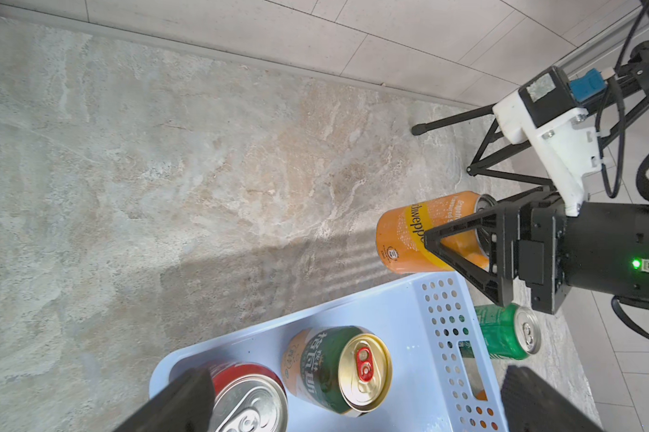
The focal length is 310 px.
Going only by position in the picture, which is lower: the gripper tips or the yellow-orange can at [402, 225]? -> the gripper tips
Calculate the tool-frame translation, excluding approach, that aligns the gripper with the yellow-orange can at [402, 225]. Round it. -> right: 4 centimeters, down: 7 centimeters
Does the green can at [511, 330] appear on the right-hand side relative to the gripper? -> yes
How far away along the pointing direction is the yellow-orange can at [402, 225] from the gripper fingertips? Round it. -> 19 centimeters
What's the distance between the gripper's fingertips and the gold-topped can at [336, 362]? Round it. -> 16 centimeters
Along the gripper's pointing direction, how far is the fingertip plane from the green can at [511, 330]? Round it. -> 21 centimeters
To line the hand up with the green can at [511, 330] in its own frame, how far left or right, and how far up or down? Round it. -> right: 18 centimeters, down: 21 centimeters
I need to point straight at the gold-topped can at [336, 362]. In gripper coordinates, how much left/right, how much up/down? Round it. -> left: 2 centimeters, down: 13 centimeters
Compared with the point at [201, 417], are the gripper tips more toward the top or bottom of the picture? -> top
